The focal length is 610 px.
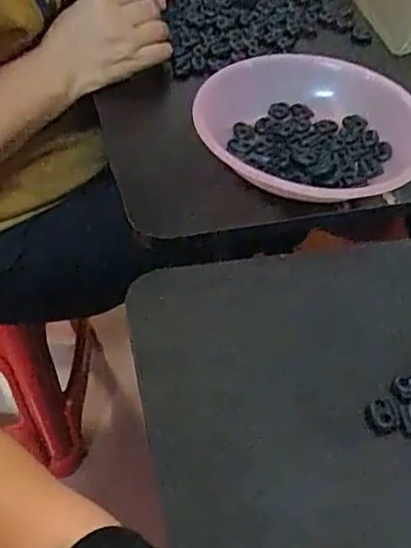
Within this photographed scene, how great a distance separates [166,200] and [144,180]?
3.2 cm

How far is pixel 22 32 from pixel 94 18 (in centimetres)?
6.3

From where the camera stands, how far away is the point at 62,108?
0.595 meters

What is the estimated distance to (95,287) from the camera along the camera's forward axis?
0.707 metres

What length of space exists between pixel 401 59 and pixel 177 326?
1.317ft

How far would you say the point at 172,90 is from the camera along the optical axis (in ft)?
2.021

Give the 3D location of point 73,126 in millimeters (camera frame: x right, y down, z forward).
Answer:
(-131, -144, 616)

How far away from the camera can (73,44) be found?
55.1cm

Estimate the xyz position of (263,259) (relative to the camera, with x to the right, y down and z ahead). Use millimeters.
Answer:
(43, -10, 466)

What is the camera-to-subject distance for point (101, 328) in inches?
48.60

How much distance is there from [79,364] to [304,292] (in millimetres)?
609

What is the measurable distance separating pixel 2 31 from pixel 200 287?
0.931 feet

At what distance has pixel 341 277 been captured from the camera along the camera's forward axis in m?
0.470

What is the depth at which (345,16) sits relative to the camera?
0.700 metres

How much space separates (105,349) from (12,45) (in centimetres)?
77.7

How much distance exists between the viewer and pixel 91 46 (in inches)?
22.05

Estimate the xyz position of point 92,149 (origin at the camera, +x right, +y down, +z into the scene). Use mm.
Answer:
(-118, -127, 645)

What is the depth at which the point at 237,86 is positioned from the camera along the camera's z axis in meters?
0.557
